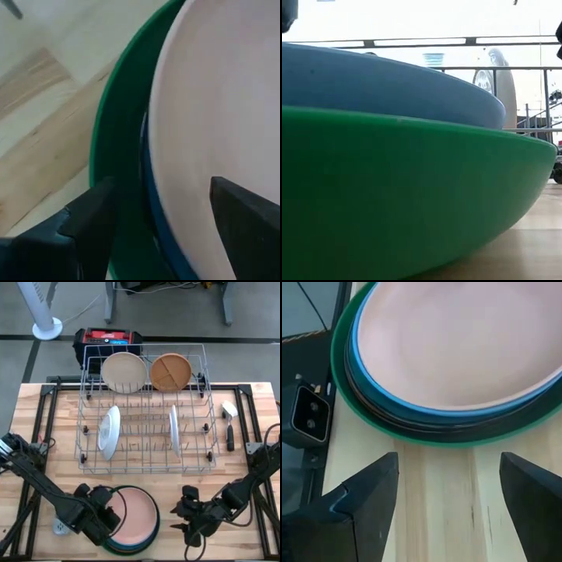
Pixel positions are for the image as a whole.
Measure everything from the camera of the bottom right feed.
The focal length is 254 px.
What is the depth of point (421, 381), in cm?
21.0
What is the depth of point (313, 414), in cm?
22.8
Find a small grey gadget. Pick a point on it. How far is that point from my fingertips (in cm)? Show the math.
Where the fingertips would meet: at (458, 462), depth ≈ 10.9 cm
Small grey gadget: at (299, 414), depth ≈ 21.2 cm
Ahead = object depth - fingertip depth = 21.2 - 10.9 = 10.3 cm
Right of the fingertips ≈ -12.4 cm
Down from the fingertips ≈ -2.3 cm
Straight-line distance = √(ahead² + right² + down²) = √(10.3² + (-12.4)² + (-2.3)²) = 16.3 cm
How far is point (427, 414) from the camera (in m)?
0.181
